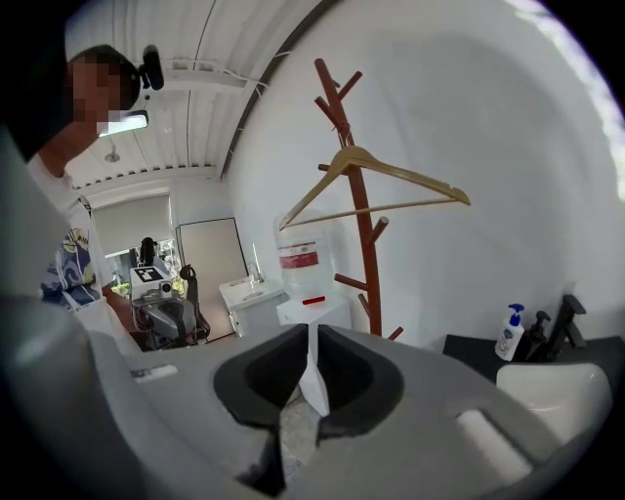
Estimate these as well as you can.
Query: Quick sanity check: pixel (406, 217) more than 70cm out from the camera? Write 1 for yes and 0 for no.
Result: 0
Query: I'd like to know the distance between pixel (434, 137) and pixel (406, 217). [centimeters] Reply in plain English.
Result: Straight-line distance, pixel (434, 137) to pixel (406, 217): 28.0cm.
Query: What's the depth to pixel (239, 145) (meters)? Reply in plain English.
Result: Relative to the camera, pixel (239, 145) sits at a depth of 1.636m.
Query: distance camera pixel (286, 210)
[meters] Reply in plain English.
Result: From the viewpoint of this photo, pixel (286, 210) is 1.025m away.
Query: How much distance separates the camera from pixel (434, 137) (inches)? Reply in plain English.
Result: The camera sees pixel (434, 137) at a depth of 12.4in.
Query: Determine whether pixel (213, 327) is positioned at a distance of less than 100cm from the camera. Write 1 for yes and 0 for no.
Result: 0
